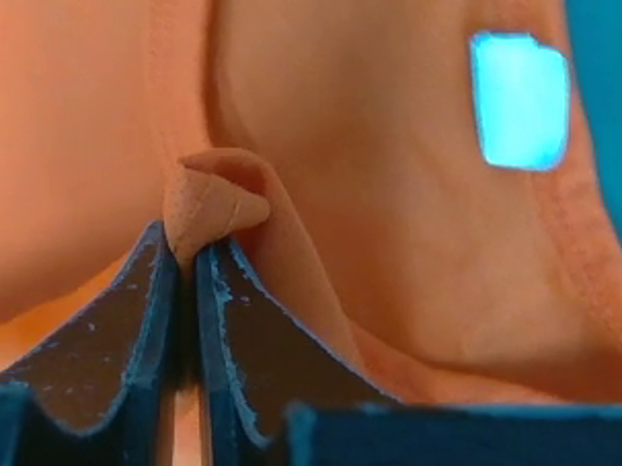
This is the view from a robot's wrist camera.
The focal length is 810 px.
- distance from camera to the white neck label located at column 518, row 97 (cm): 16.1
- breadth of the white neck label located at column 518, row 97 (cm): 1.8
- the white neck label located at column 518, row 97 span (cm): 2.7
